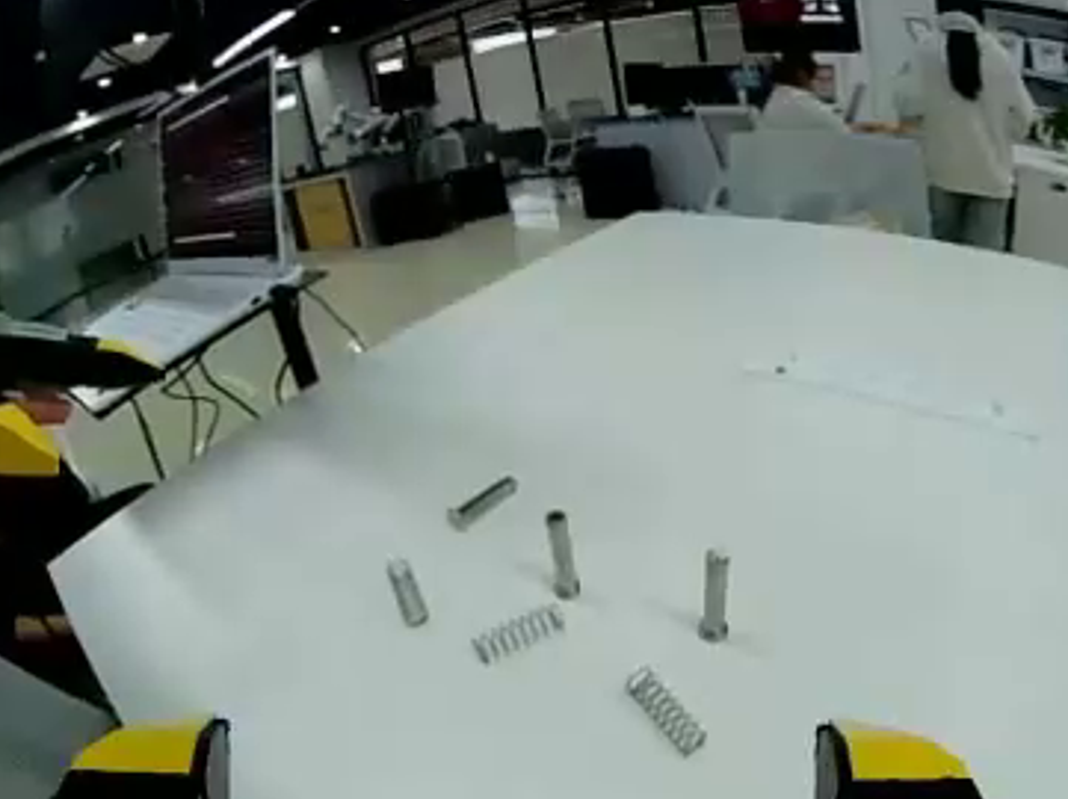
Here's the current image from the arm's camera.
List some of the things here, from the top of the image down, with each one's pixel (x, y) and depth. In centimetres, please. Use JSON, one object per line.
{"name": "black monitor", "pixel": [412, 87], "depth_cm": 491.7}
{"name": "white chair", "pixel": [563, 134], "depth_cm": 518.2}
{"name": "white chair", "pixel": [773, 173], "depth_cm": 115.5}
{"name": "laptop", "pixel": [229, 238], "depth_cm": 63.7}
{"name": "metal pin", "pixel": [717, 563], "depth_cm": 29.3}
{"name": "metal pin", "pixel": [403, 581], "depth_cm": 38.5}
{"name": "metal pin", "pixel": [566, 584], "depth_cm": 36.5}
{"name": "metal spring", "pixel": [522, 631], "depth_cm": 35.2}
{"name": "metal spring", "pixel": [646, 688], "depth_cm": 29.7}

